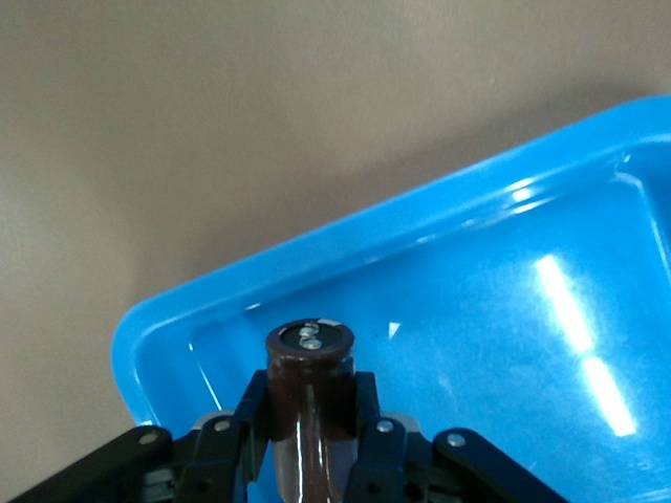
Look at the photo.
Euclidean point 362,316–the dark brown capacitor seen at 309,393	6.5 cm
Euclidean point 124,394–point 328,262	12.0 cm
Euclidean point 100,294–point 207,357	6.9 cm
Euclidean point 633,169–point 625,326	6.4 cm
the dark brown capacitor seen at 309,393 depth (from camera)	12.6 cm
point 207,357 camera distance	20.7 cm
